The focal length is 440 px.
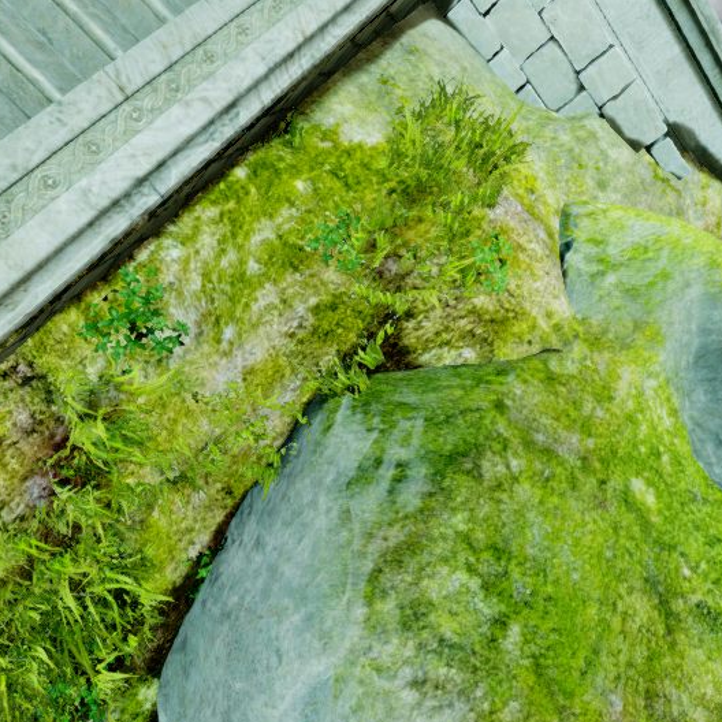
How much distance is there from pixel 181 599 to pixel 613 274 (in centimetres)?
467

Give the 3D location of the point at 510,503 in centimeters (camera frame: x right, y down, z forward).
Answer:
(95, 92, 291)

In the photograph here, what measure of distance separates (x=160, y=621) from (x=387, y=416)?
6.94 ft

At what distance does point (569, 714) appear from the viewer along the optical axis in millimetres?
2551

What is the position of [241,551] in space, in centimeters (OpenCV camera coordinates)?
(-87, 137, 315)

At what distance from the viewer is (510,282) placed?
3.75m

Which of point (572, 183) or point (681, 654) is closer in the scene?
point (681, 654)

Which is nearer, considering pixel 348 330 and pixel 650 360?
pixel 348 330

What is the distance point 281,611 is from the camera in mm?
2639

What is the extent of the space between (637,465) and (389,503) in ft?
7.28

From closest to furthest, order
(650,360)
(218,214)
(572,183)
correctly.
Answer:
(218,214)
(650,360)
(572,183)

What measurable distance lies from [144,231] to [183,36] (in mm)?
1078

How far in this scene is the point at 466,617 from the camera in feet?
8.26

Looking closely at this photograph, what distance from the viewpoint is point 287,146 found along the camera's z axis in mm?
3269

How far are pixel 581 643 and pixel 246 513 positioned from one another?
2.32 m

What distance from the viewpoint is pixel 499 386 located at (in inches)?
129

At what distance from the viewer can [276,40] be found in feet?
8.29

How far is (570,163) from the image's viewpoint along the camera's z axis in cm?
494

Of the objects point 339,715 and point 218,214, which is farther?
point 218,214

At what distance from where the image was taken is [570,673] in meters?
2.64

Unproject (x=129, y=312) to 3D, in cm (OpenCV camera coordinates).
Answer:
(-142, -30, 259)

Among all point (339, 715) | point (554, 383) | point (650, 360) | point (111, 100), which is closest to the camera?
point (111, 100)

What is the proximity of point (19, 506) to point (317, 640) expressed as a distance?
1.83 metres
